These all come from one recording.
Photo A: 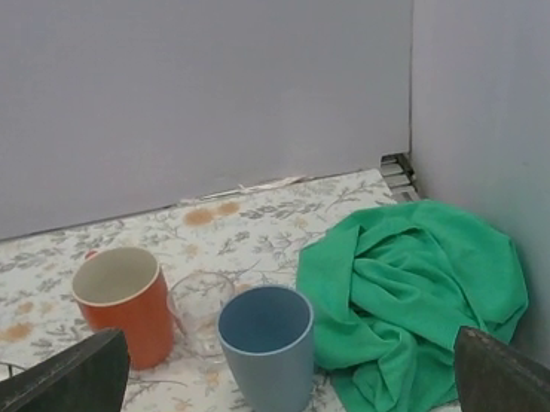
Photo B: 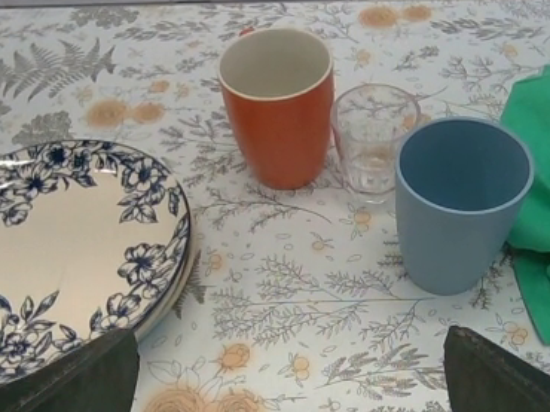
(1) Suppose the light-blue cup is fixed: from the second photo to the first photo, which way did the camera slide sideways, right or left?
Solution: right
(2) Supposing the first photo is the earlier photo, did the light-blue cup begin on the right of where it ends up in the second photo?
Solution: no
